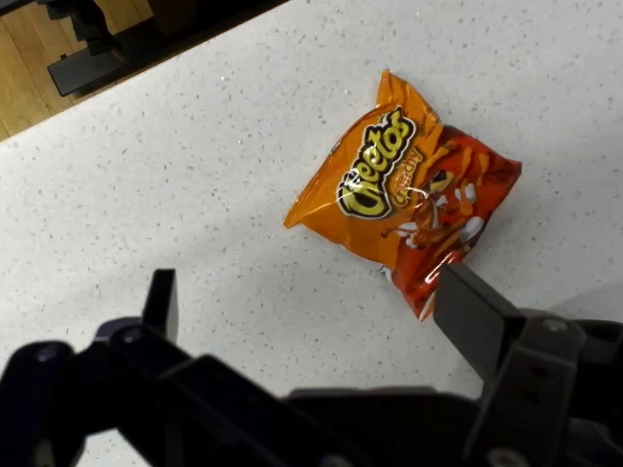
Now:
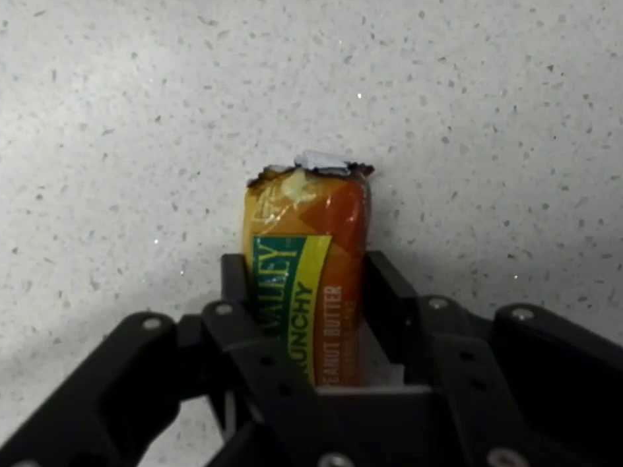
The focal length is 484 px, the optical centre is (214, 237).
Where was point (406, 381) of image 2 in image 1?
on the gripper
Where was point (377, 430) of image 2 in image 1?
on the gripper
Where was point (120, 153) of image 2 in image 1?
hidden
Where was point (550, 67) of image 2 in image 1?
[315, 340]
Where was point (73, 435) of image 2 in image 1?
on the gripper
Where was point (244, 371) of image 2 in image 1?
on the gripper
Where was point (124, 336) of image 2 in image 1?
on the gripper
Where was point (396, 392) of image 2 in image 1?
on the gripper
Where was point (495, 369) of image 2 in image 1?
on the gripper
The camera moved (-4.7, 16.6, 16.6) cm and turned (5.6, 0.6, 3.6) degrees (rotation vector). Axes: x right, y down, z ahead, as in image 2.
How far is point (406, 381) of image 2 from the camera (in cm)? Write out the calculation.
Same point in image 1: it moves with the camera, so can't triangulate
Estimated depth ≈ 13.6 cm
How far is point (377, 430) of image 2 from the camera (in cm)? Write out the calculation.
Same point in image 1: it moves with the camera, so can't triangulate
Estimated depth ≈ 8.8 cm
